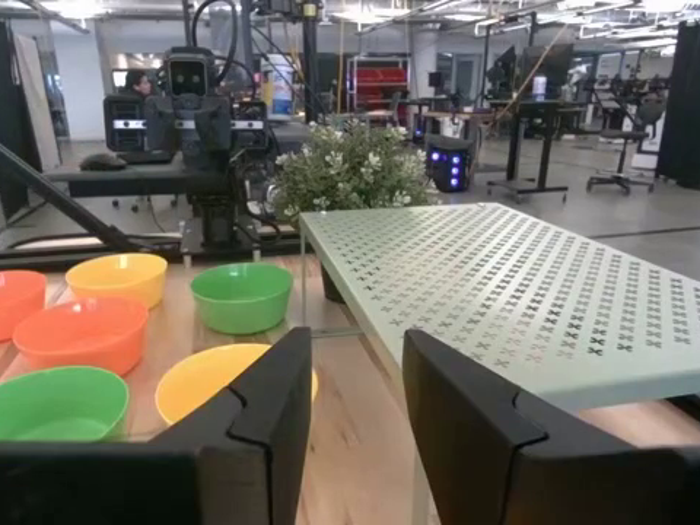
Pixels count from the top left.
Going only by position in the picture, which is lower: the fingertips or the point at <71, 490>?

The point at <71, 490>.

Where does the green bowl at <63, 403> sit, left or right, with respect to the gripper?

Left.

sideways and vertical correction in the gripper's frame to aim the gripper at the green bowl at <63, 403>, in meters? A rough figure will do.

Left by 0.21 meters, down by 0.18 meters.

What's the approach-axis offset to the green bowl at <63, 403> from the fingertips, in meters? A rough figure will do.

0.22 meters.

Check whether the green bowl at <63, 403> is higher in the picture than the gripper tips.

No.

